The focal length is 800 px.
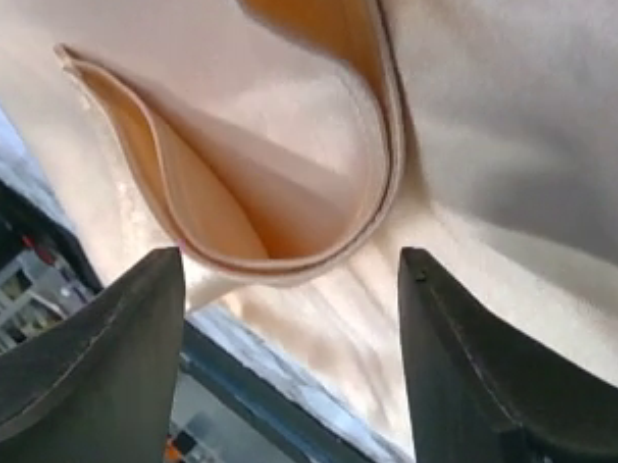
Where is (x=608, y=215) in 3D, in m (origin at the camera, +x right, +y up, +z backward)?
(0.047, 0.003, -0.125)

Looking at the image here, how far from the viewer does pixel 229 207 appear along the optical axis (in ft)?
0.738

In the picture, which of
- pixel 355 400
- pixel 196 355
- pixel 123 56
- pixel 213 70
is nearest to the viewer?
pixel 213 70

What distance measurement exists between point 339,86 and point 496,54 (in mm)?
38

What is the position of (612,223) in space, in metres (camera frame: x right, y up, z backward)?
(0.048, 0.001, -0.126)

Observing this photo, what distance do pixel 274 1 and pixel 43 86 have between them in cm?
17.7

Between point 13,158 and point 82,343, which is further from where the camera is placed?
point 13,158

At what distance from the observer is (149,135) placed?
22.2cm

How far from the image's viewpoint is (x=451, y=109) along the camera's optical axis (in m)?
0.135

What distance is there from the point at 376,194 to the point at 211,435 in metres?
0.755

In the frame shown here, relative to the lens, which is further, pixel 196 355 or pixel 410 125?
pixel 196 355

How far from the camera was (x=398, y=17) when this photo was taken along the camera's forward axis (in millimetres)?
125

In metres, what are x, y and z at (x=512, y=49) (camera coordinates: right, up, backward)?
(0.029, 0.025, -0.110)

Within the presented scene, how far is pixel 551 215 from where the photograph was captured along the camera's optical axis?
0.138 metres

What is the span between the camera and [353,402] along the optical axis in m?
0.304

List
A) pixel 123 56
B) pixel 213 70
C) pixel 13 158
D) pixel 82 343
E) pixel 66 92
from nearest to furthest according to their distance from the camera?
pixel 82 343
pixel 213 70
pixel 123 56
pixel 66 92
pixel 13 158

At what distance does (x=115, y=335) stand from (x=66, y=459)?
0.022 meters

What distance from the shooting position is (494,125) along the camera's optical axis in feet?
0.425

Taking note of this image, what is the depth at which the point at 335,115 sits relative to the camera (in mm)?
157

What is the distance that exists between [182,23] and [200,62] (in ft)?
0.042

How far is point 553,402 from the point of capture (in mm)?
79

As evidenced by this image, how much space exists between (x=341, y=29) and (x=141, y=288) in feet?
0.176

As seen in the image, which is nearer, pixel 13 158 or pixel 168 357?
pixel 168 357
